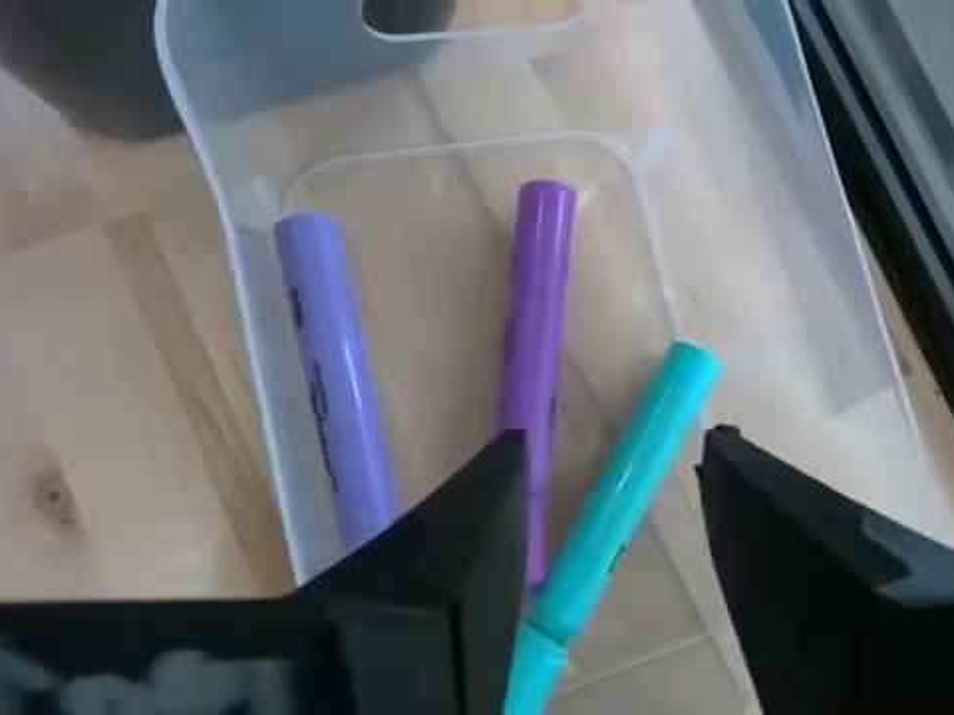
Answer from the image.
Laterally, the lavender marker at <330, 388> lies away from the gripper tips by 7.6 centimetres left.
The purple marker at <535, 340> is located 9.1 centimetres from the end effector's fingertips.
From the fingertips, the distance to the teal marker at <617, 493> comes to 9.0 centimetres.
Along the gripper's pointing direction, the lavender marker at <330, 388> lies ahead of the fingertips by 7.0 centimetres.
